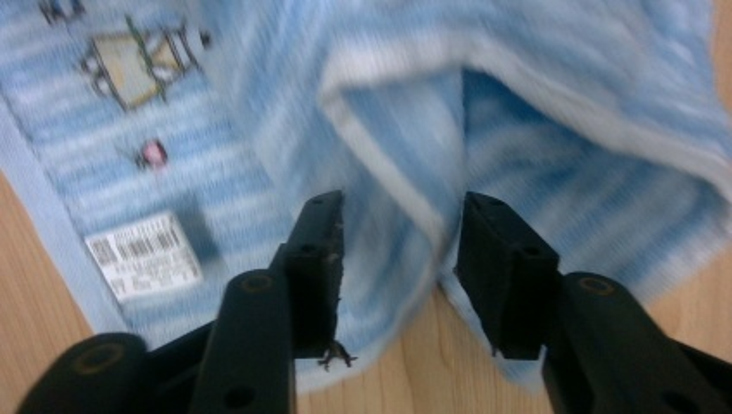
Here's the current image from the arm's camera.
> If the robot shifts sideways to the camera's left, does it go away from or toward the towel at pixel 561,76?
away from
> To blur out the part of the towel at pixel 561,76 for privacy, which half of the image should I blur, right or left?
right
